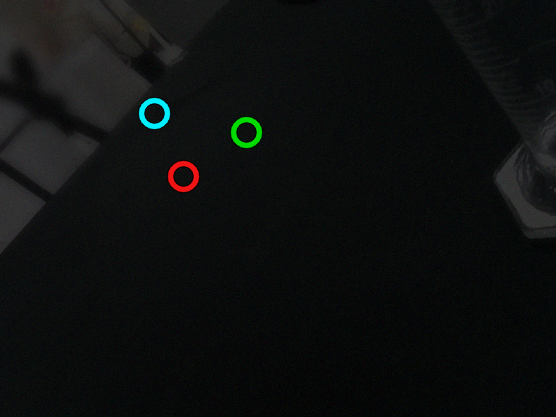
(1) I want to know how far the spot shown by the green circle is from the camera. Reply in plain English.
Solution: From where the picture was taken, the spot shown by the green circle is about 405 millimetres away.
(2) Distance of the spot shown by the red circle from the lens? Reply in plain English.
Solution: The spot shown by the red circle has a depth from the camera of 422 millimetres.
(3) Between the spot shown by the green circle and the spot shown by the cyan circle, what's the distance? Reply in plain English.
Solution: Straight-line distance, the spot shown by the green circle to the spot shown by the cyan circle: 288 millimetres.
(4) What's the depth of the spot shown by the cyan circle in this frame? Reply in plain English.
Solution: The image puts the spot shown by the cyan circle at a depth of 655 millimetres.
